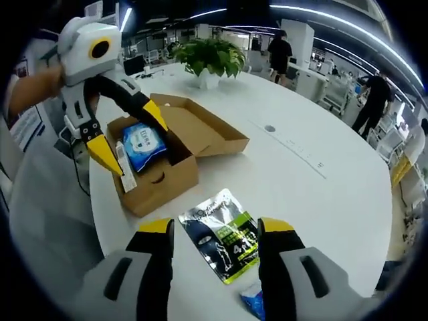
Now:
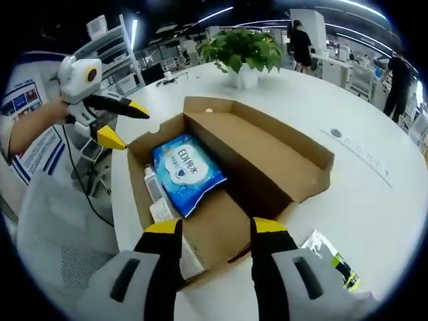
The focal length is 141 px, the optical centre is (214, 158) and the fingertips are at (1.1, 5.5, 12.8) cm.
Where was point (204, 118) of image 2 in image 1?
[162, 109]
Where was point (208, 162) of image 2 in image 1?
[158, 139]
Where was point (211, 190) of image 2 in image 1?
[156, 156]
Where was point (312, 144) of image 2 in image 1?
[224, 125]
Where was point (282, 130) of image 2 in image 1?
[208, 117]
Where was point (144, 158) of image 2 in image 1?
[117, 135]
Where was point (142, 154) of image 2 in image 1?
[116, 132]
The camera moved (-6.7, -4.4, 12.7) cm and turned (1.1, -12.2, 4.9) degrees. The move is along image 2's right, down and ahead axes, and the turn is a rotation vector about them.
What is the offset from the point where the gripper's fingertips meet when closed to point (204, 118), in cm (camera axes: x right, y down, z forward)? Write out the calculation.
Match in image 1: (162, 109)
Lens distortion: too large to triangulate
Estimated depth ≈ 31.5 cm
Right of the camera ≈ -2.2 cm
Down from the camera ≈ -9.3 cm
Offset = (right, down, depth) - fingertips = (-2.2, -9.3, 31.5) - (1.1, 5.5, 12.8) = (-3.3, -14.8, 18.7) cm
Would the fingertips close on that exact spot? no
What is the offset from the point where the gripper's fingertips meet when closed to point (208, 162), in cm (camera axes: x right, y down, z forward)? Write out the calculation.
Match in image 1: (158, 139)
Lens distortion: too large to triangulate
Estimated depth ≈ 26.7 cm
Right of the camera ≈ -1.0 cm
Down from the camera ≈ 0.9 cm
Offset = (right, down, depth) - fingertips = (-1.0, 0.9, 26.7) - (1.1, 5.5, 12.8) = (-2.1, -4.6, 13.9) cm
Would the fingertips close on that exact spot? no
